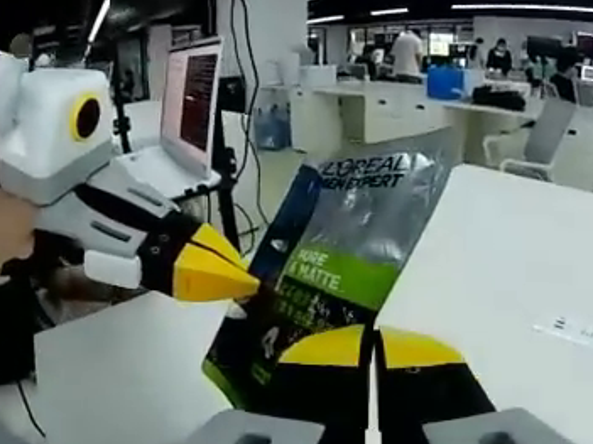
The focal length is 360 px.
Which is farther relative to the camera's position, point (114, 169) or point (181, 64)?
point (181, 64)

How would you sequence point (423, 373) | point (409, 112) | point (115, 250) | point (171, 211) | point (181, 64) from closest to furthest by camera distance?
point (423, 373) < point (115, 250) < point (171, 211) < point (181, 64) < point (409, 112)

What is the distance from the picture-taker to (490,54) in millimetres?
4053

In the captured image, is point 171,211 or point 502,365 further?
point 502,365

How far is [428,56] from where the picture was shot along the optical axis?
4.465 m

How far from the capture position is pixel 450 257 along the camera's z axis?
56.9 cm

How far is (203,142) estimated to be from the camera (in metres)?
0.608

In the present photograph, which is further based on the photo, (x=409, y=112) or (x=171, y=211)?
(x=409, y=112)

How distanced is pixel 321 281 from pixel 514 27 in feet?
18.127

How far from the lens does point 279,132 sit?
3900 millimetres

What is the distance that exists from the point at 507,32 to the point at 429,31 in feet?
3.892

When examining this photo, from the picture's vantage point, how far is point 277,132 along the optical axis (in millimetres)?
3902

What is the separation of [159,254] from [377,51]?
5165mm

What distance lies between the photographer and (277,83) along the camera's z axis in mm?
4042

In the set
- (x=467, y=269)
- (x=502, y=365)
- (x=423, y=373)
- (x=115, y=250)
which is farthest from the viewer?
(x=467, y=269)

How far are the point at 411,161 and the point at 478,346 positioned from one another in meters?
0.341

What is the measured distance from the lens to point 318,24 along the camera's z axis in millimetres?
4938

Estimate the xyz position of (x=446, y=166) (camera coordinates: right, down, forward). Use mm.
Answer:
(60, -22, 133)

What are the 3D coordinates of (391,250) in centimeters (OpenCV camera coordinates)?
(3.6, 1.1, 13.4)

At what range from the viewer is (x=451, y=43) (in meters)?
4.305

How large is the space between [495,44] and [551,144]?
12.039ft

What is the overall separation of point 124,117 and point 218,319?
1197 mm

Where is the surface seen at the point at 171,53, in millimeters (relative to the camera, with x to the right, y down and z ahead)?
(-318, -383, 752)
